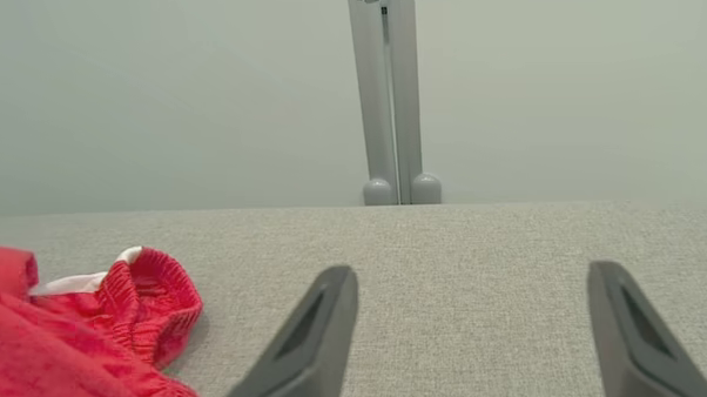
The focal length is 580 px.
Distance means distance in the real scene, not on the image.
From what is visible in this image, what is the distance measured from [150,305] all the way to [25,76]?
1.786 feet

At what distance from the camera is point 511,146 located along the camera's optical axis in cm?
70.4

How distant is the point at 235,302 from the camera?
341 millimetres

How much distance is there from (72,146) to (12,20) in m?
0.151

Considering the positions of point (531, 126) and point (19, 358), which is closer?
point (19, 358)

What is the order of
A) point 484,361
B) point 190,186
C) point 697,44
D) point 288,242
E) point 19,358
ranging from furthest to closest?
point 190,186 > point 697,44 > point 288,242 > point 484,361 > point 19,358

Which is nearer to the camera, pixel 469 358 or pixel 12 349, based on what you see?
pixel 12 349

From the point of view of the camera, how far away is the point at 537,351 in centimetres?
27.6

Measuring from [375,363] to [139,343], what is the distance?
0.109 metres

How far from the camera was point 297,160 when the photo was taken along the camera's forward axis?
2.445ft

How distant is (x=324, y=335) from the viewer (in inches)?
3.67

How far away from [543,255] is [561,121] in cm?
37.5

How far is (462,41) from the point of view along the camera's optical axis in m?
0.657

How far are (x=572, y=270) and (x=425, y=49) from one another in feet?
1.309

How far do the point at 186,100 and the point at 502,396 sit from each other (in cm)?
57.6

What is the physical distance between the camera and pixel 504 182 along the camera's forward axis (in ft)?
2.391

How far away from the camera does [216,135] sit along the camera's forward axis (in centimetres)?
74.4

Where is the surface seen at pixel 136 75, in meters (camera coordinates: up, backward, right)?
(0.139, -0.720, -0.244)

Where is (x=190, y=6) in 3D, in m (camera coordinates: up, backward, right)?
(0.207, -0.675, -0.172)

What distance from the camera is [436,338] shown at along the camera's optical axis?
0.294m

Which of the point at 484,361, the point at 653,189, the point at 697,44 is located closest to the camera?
the point at 484,361

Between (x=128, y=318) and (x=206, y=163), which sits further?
(x=206, y=163)

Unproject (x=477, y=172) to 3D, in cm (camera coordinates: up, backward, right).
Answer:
(3.4, -72.9, 15.9)
